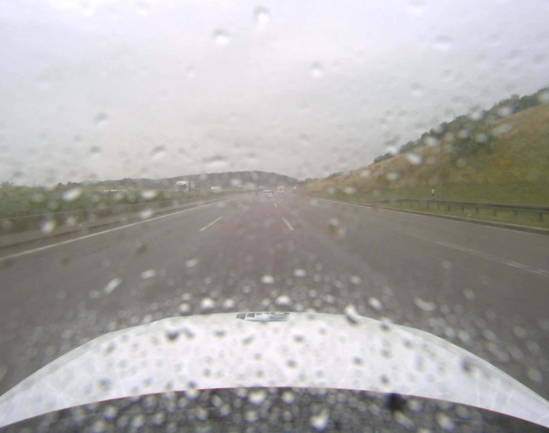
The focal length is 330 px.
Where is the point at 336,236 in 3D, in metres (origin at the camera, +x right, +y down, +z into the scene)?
(1.95, 0.61, 10.76)

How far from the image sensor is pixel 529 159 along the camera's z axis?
21.4 m

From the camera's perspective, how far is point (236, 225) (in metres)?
14.1

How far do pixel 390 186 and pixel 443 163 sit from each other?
6.97 meters

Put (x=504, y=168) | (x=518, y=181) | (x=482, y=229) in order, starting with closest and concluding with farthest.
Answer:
(x=482, y=229), (x=518, y=181), (x=504, y=168)

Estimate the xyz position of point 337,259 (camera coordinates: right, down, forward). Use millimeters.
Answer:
(1316, 880, 7140)

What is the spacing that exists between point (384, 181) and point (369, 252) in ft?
124

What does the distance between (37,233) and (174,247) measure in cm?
529

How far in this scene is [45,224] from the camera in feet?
35.6

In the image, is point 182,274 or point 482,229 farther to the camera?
point 482,229

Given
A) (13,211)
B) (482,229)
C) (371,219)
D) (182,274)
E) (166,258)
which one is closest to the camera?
(182,274)

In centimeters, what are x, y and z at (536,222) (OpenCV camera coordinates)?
(1025, 19, 1354)

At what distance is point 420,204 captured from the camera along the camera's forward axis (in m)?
24.5

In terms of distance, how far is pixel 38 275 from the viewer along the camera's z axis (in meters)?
6.01

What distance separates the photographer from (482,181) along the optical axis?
23.4m

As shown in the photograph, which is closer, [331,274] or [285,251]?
[331,274]

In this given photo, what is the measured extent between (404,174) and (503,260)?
3477 centimetres

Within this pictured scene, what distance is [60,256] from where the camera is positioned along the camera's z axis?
7648 mm

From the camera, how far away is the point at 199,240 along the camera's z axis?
32.9ft

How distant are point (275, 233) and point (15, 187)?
45348mm

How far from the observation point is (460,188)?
2526cm

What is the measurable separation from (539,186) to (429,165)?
19113 millimetres

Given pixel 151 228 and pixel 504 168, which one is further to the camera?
pixel 504 168
